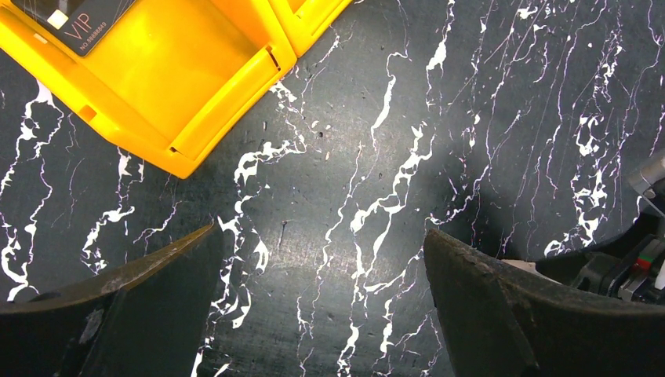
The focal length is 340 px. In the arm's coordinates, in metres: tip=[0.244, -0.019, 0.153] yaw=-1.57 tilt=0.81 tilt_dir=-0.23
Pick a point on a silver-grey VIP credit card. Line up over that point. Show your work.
Silver-grey VIP credit card: pixel (79, 20)
Going straight down, the gripper lands at: (285, 198)
Offset right in the picture: about -0.144 m
Offset up in the picture: about 0.130 m
Picture right, in the arm's axes = (cos(yaw), sin(yaw)) = (cos(-1.57), sin(-1.57)) = (0.001, -1.000)
Picture up, in the arm's axes = (-sin(yaw), cos(yaw)) = (1.000, 0.001)
Move = offset right * picture right + offset up * picture up = -0.144 * (0.001, -1.000) + 0.130 * (1.000, 0.001) = (0.130, 0.144) m
Goal = tip + move = (0.244, -0.019) + (0.130, 0.144) = (0.374, 0.125) m
Length of the move = sqrt(0.130^2 + 0.144^2) = 0.194 m
Lined up already (within 0.02 m)? 0.194 >= 0.02, so no
